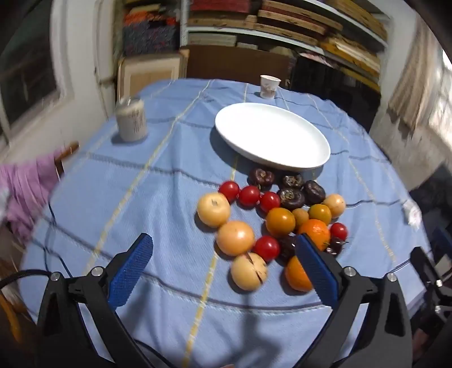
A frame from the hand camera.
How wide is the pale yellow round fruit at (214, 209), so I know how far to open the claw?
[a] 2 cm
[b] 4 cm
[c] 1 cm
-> b
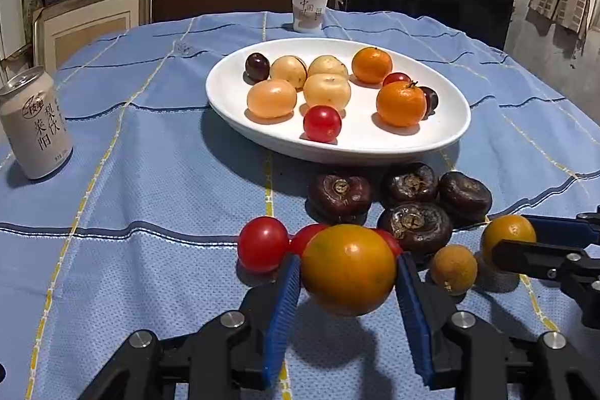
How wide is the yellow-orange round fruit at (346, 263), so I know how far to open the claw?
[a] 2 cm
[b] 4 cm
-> b
